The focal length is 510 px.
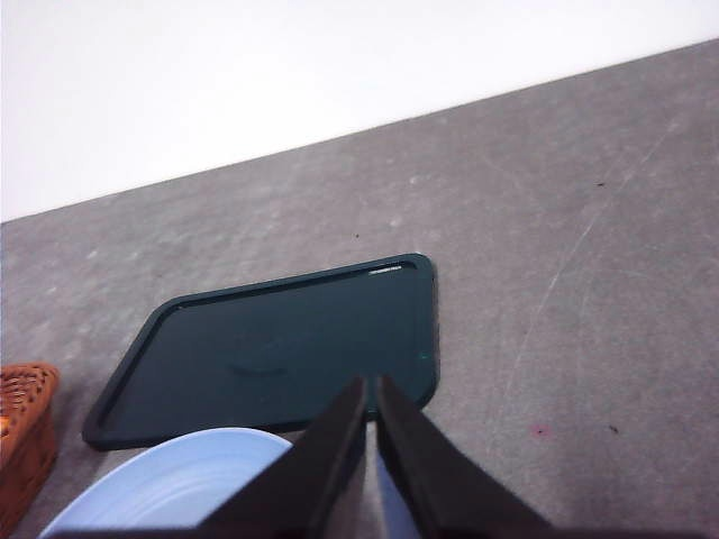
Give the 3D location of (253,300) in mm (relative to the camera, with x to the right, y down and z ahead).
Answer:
(-103, 28, 450)

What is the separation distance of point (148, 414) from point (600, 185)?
0.412 m

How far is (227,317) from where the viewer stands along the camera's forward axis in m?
0.440

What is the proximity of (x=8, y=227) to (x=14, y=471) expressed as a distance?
26.49 inches

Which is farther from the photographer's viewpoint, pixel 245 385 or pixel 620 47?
pixel 620 47

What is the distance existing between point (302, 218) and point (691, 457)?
419 millimetres

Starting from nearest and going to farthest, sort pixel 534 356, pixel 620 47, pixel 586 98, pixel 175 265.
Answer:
pixel 534 356 < pixel 175 265 < pixel 586 98 < pixel 620 47

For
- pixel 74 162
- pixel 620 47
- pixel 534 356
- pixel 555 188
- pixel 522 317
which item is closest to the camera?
pixel 534 356

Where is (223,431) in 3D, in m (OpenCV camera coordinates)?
(-0.088, 0.099, 0.307)

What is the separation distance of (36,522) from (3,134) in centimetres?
67.6

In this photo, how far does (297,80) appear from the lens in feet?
2.305

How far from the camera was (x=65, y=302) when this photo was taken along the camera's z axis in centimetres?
56.6

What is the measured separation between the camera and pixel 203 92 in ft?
2.365

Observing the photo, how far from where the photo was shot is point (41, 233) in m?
0.772

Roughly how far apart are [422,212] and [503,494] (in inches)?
17.16

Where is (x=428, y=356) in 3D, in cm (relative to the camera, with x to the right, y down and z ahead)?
(3.9, 5.8, 33.3)

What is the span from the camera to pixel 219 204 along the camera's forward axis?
66.4 cm

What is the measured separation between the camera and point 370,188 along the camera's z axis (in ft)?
1.894

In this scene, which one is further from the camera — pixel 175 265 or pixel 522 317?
pixel 175 265

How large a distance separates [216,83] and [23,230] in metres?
0.400

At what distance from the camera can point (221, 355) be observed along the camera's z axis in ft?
1.313

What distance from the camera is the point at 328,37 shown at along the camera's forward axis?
0.667m

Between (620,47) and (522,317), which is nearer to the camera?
(522,317)
